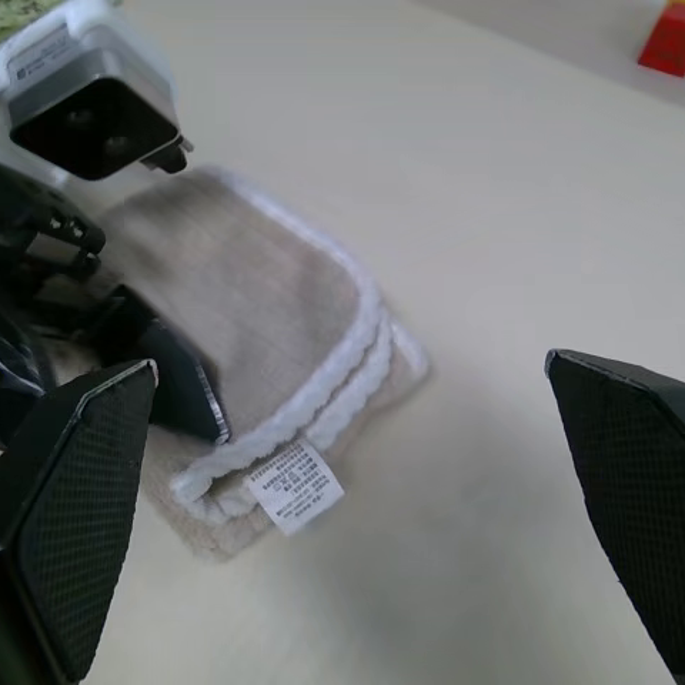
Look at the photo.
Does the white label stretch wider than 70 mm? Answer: Nope
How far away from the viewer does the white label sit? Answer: ~213 mm
